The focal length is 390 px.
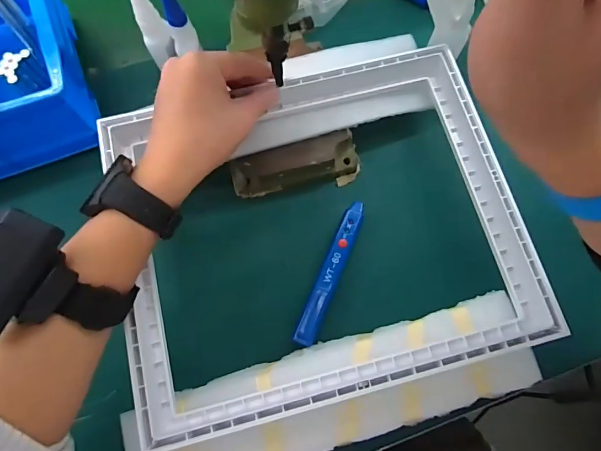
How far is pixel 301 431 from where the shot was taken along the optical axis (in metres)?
0.293

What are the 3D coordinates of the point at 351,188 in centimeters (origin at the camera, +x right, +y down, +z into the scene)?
(5.2, -3.8, 39.9)

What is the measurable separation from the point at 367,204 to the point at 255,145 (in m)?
0.127

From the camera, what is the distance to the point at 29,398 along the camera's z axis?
0.728 ft

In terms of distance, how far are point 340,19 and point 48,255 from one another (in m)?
0.377

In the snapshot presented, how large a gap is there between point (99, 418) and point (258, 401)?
13.3 cm

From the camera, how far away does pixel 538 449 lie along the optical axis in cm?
62.2

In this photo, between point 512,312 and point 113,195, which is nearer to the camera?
point 113,195

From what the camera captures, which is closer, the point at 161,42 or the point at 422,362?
the point at 422,362

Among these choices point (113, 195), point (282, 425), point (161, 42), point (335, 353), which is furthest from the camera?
point (161, 42)

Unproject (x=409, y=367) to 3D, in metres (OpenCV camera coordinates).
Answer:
(0.085, 0.112, 0.299)

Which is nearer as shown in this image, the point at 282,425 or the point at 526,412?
the point at 282,425

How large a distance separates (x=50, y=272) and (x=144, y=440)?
136 mm

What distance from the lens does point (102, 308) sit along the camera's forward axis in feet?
0.815

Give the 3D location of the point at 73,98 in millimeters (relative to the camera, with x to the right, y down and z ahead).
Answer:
(-205, -114, 362)

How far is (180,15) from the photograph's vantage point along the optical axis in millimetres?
358

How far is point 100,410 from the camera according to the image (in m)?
0.318

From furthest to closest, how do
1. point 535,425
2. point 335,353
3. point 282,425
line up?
point 535,425 → point 335,353 → point 282,425

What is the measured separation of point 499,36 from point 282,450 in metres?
0.297

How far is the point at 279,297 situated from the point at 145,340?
13.7 cm

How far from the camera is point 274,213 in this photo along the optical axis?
1.334 ft

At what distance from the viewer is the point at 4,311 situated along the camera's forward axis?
0.689ft

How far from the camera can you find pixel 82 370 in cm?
25.2
